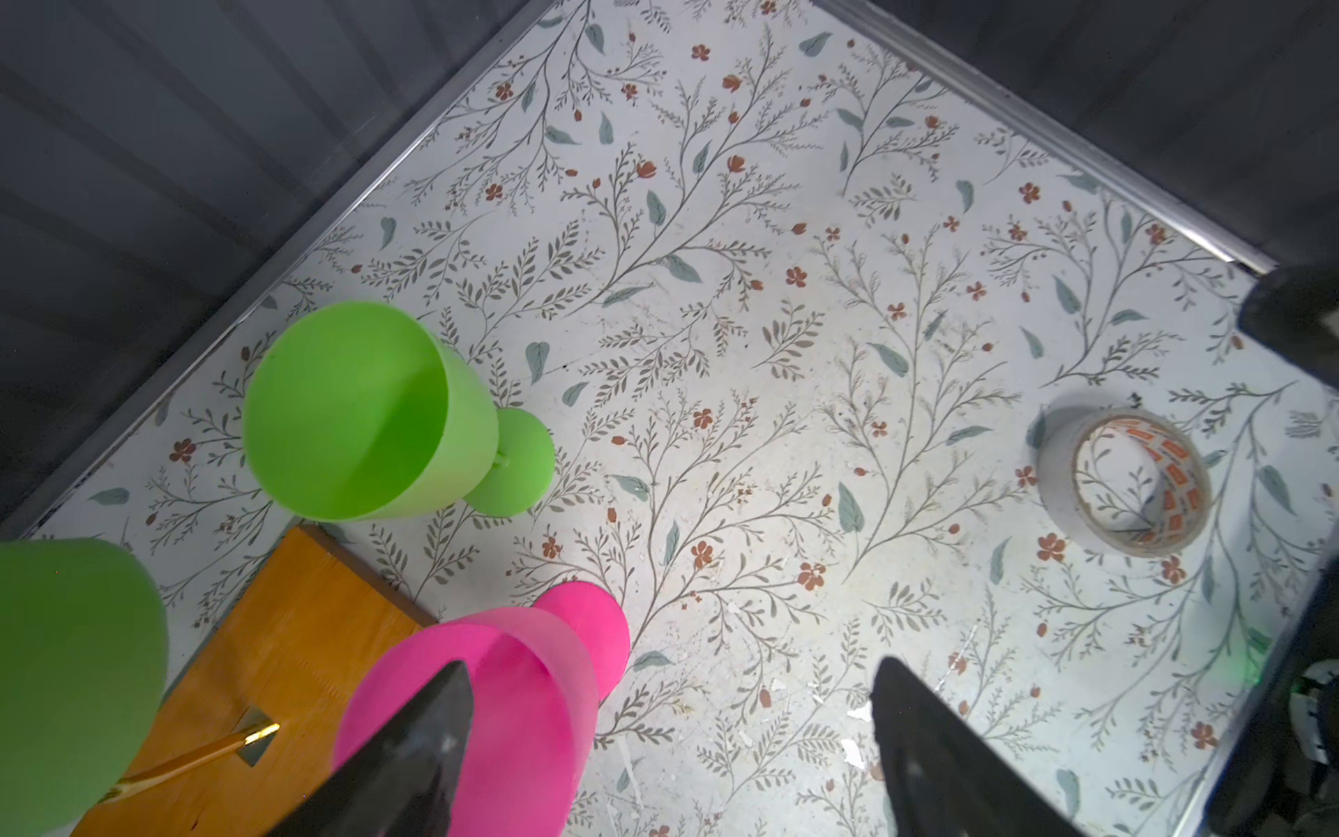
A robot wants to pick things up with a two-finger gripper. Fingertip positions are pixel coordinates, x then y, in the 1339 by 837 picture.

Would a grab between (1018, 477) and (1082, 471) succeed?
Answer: Yes

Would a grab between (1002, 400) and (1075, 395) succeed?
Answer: No

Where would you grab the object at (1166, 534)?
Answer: [[1120, 520], [1135, 574]]

